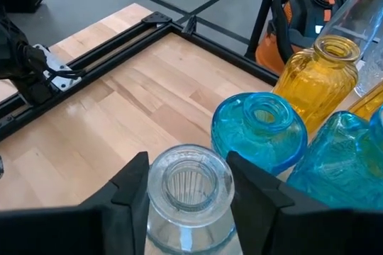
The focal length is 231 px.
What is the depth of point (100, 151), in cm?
41.6
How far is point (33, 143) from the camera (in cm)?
43.2
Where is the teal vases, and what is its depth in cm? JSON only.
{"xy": [262, 132], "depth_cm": 15.5}
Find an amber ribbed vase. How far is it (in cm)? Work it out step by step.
Pixel: (314, 73)
Opposite edges: (292, 56), (343, 99)
Size in the image = sqrt((343 - 292)**2 + (99 - 56)**2) = 67 px
True size ~ 6.0 cm
Distance = focal length * true size / size in the image = 231 * 6.0 / 67 = 20.7 cm
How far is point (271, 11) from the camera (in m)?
1.42
